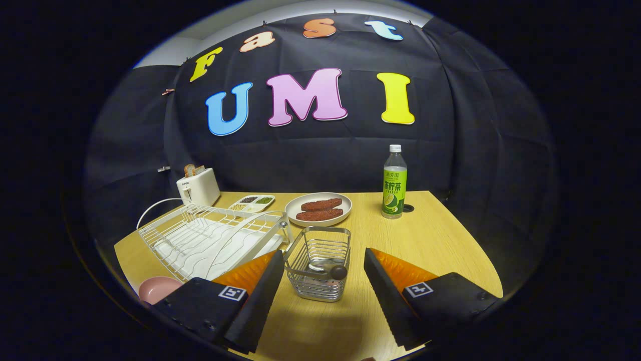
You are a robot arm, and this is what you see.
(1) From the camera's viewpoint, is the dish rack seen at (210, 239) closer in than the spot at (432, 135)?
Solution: Yes.
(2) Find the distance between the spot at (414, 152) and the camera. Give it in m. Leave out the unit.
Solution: 0.632
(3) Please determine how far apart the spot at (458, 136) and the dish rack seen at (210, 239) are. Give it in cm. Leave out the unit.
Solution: 108.5
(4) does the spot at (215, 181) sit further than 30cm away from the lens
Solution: Yes.
